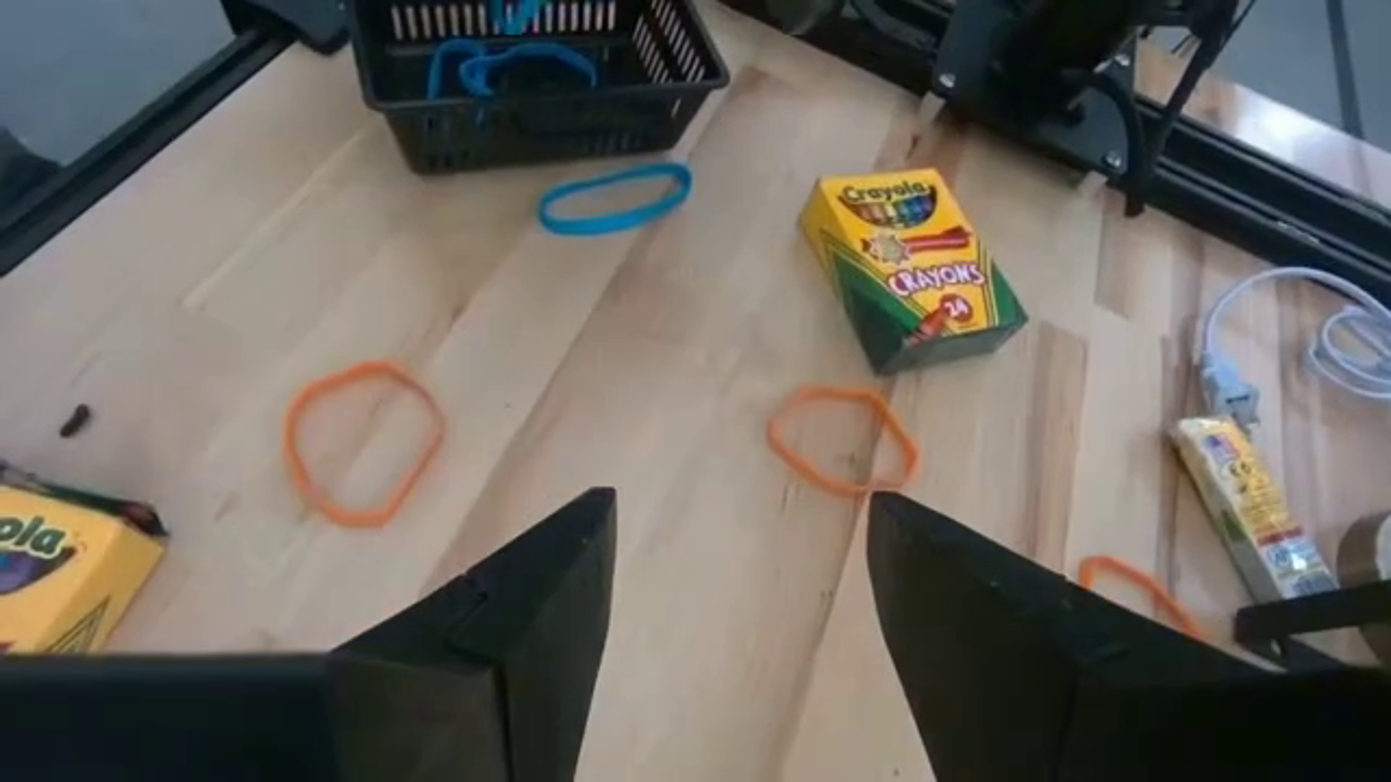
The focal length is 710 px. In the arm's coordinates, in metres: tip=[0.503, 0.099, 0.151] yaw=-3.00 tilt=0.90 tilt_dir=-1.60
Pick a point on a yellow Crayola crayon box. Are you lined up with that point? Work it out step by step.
Yellow Crayola crayon box: at (935, 311)
Spot straight below the gripper: (624, 671)
Gap right in the image ≈ 0.128 m
Gap up in the image ≈ 0.152 m
Image right, in the arm's axes = (cos(yaw), sin(yaw)) = (cos(-3.00), sin(-3.00)) = (-0.990, -0.141)
Image up, in the arm's axes = (-sin(yaw), cos(yaw)) = (0.141, -0.990)
Move = gap right × image right + gap up × image up = 0.128 × (-0.990, -0.141) + 0.152 × (0.141, -0.990) = (-0.105, -0.169) m
New position = tip + move = (0.503, 0.099) + (-0.105, -0.169) = (0.398, -0.070) m
Length of the move = √((-0.105)² + (-0.169)²) = 0.199 m
Lined up (within 0.02 m)? 0.199 ≥ 0.02, so no
